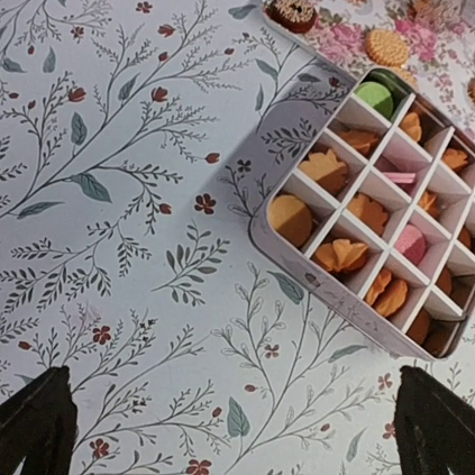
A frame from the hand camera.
horizontal and vertical end effector correction for the green cookie located at 370,92:
right 4.7 in / up 1.5 in
the round tan cookie located at 385,47 from gripper fingertips:
14.5 in
end effector to the green cookie located at 370,92 axial:
10.3 in
